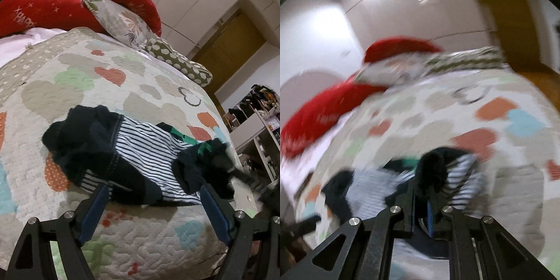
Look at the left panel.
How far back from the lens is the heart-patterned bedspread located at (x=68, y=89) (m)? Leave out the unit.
0.243
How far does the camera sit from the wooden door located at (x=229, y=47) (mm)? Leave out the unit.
1971
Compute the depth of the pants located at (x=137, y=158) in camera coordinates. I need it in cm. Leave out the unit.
20.3
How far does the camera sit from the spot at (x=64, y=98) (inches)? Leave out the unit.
8.9
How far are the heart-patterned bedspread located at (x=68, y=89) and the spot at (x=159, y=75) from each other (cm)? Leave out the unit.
35.7
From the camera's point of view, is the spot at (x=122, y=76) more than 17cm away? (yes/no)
yes
